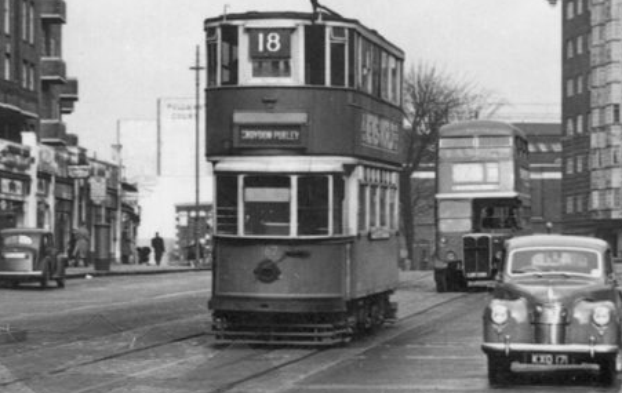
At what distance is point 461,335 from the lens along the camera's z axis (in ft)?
106

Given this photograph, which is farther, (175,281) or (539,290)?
(175,281)

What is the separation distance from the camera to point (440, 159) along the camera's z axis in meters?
52.9

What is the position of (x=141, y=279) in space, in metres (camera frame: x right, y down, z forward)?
(-5.89, 2.87, 69.73)

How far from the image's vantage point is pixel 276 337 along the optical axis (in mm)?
29463

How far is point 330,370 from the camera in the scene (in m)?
24.4

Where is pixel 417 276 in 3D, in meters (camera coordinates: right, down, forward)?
(3.77, 2.84, 71.30)

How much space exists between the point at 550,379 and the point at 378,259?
9.91 m

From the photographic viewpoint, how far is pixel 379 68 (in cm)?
3151

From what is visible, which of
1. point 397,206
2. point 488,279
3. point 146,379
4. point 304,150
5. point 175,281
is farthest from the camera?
point 175,281

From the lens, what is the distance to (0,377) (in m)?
22.7

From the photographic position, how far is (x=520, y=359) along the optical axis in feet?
72.3

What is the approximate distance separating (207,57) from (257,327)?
163 inches

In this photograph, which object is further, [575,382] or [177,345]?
[177,345]

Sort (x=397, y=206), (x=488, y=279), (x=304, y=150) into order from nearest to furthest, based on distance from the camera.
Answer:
(x=304, y=150), (x=397, y=206), (x=488, y=279)

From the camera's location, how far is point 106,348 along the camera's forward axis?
28509 millimetres

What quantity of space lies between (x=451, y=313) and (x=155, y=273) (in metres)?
39.7

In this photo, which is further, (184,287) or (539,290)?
(184,287)

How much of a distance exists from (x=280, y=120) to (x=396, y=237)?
7309 millimetres

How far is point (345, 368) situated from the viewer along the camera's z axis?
24.6m

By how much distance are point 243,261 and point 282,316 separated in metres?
1.06

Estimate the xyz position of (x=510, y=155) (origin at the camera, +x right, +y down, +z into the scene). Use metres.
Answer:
(5.26, -1.09, 52.72)

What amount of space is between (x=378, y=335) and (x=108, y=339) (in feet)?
15.0
